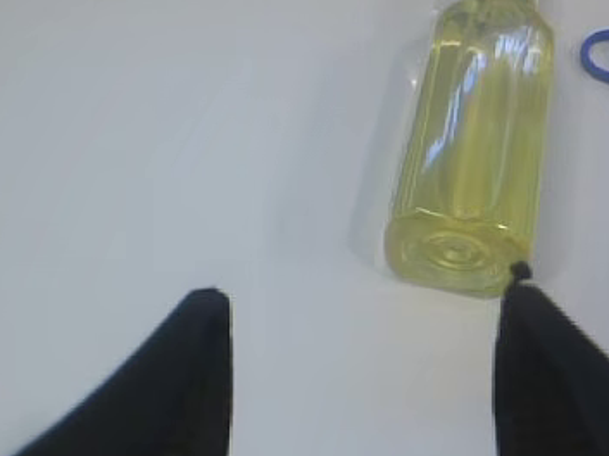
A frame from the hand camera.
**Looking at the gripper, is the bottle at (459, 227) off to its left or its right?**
Right.

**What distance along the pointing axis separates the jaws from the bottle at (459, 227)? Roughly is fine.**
8in.

